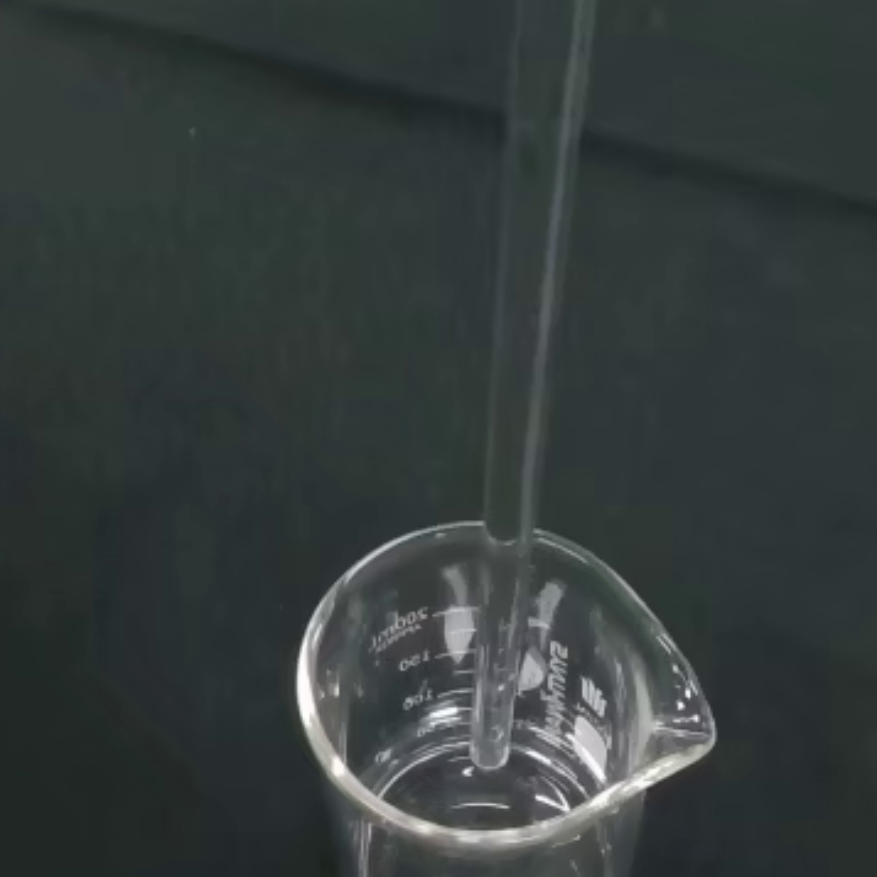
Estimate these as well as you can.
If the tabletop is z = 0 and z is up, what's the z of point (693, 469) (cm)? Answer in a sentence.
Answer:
It's 0 centimeters up.
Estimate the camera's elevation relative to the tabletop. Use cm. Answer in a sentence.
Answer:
The camera is at 33 centimeters.
